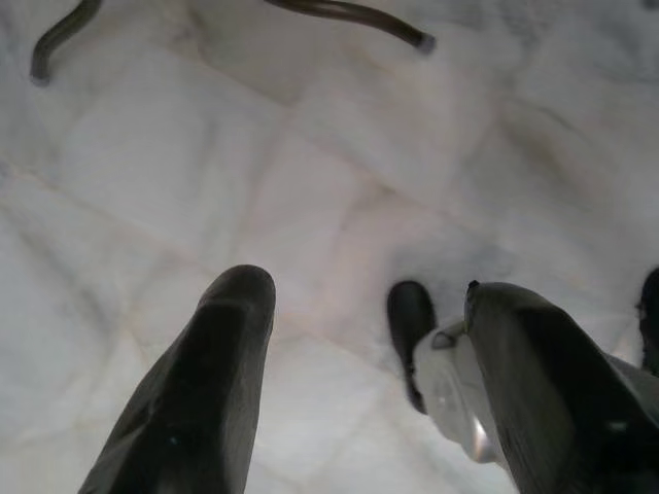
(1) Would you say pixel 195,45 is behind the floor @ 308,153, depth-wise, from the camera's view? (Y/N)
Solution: Y
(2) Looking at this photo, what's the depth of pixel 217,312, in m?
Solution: 0.075 m, roughly.
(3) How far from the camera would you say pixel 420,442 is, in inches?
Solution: About 24.9 in.
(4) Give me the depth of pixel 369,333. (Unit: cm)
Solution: 64.6 cm.
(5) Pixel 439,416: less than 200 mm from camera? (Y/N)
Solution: N
